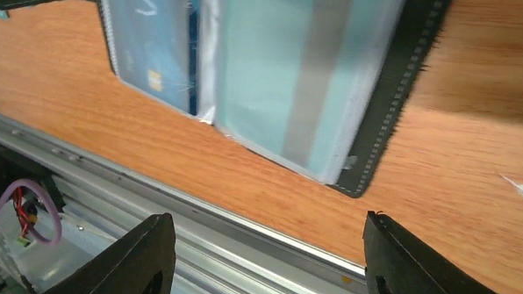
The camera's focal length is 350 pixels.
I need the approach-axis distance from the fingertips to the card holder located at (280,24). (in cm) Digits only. 5.0
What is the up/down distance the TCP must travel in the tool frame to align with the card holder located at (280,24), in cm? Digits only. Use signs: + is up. +4.6
